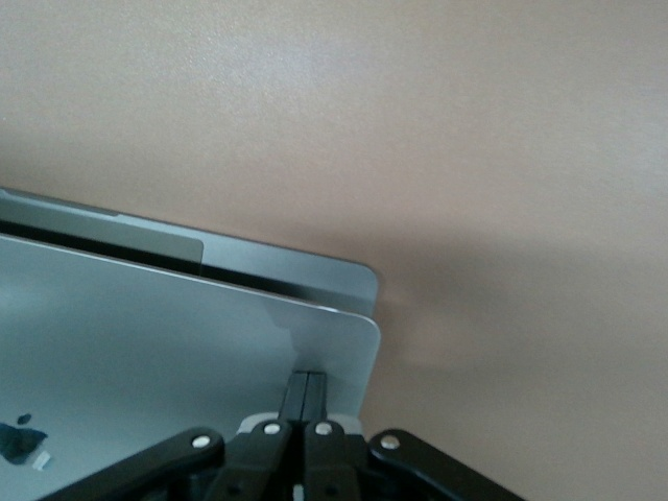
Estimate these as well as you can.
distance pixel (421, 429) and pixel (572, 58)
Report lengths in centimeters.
about 19.3 centimeters
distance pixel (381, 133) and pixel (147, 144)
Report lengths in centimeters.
about 10.8 centimeters
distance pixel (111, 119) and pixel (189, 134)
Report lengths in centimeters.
about 3.7 centimeters
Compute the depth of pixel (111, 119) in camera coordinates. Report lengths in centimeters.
about 18.4 centimeters
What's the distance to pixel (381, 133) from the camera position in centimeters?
about 18.3 centimeters
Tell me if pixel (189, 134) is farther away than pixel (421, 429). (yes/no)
no
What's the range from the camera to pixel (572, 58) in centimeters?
about 17.4 centimeters
